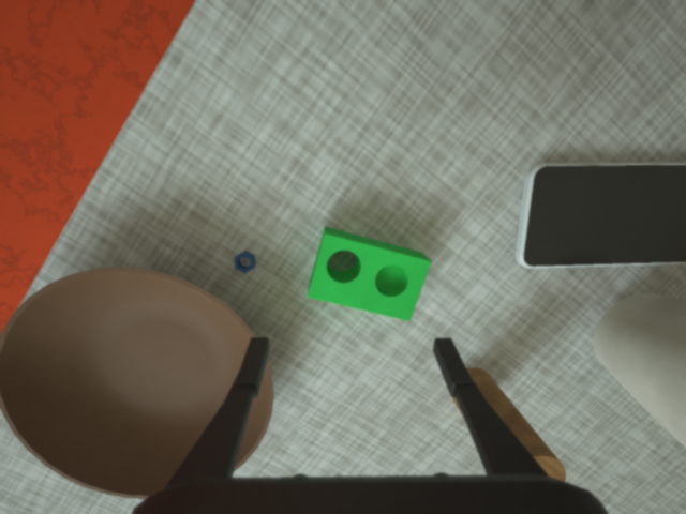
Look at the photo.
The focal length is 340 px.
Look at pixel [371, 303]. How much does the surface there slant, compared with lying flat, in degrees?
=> 0
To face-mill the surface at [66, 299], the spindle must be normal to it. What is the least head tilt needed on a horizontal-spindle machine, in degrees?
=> 41
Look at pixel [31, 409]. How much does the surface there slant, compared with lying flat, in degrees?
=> 52
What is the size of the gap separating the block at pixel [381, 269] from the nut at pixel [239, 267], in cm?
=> 4
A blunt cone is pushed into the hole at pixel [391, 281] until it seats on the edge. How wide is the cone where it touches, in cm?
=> 2
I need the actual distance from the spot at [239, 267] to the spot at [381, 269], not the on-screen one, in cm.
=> 10
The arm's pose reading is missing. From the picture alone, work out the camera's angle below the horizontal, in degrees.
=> 75
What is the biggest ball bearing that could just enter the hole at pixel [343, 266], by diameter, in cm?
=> 2
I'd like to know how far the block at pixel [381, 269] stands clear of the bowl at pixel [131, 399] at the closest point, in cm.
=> 4
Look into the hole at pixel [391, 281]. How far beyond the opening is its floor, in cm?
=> 1
